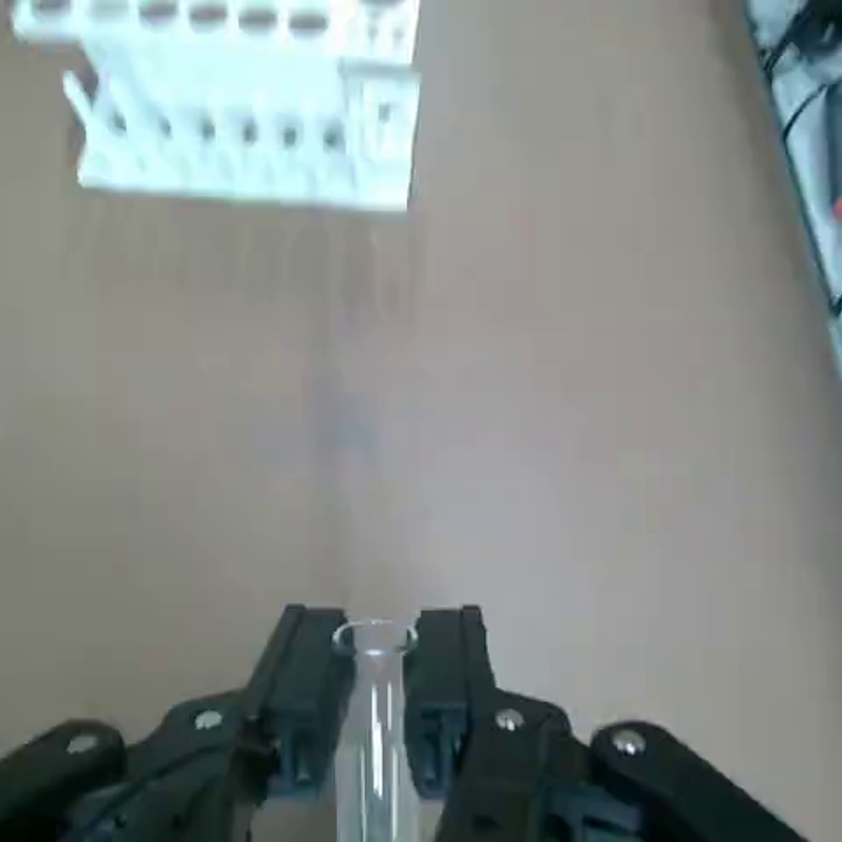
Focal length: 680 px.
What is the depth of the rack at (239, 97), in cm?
45.8
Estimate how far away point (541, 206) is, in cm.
44.8
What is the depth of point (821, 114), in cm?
46.3
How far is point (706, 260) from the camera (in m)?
0.437
